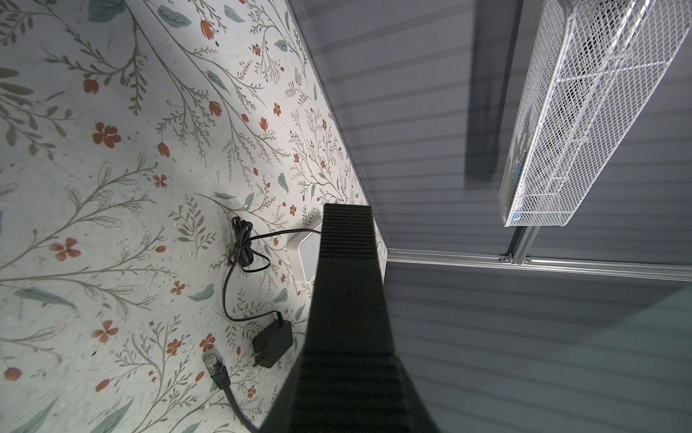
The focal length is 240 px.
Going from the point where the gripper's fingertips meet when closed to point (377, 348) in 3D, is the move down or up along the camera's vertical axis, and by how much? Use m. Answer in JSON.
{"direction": "up", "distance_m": 0.019}

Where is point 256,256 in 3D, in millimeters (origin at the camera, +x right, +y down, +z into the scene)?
(-118, 48, 318)

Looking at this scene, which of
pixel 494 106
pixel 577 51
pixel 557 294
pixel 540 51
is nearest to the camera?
pixel 577 51

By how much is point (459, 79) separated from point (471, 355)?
0.749 meters

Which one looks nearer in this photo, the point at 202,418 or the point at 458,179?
the point at 202,418

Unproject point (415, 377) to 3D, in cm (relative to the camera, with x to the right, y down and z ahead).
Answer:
(22.5, 48.6, 78.8)

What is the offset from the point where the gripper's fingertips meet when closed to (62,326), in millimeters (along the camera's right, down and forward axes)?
(-187, 16, 66)

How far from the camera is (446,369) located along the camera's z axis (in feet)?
2.538

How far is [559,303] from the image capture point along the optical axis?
77.1cm

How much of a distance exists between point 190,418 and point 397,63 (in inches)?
22.07

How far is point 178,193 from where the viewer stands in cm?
22.8

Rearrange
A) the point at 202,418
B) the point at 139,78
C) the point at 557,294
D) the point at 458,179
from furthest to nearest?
the point at 557,294
the point at 458,179
the point at 202,418
the point at 139,78

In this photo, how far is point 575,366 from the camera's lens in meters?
0.681

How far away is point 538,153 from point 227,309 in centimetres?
49.4

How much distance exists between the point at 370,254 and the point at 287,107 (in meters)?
0.348

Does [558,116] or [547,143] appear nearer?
[558,116]

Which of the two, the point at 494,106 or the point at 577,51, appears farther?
the point at 494,106

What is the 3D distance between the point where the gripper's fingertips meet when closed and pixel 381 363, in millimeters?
39

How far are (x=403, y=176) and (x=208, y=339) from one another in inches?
22.55

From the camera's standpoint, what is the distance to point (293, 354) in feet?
1.293

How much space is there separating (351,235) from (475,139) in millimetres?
545

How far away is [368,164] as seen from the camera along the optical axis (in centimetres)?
67.8

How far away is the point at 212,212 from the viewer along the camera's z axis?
0.855ft

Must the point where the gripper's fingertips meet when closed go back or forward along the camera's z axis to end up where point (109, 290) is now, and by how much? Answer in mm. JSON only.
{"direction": "forward", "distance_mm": 88}

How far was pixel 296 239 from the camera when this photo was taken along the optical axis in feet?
1.266

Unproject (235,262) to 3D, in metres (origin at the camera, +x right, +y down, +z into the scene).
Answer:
(-0.128, 0.050, 0.281)

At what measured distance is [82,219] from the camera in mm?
168
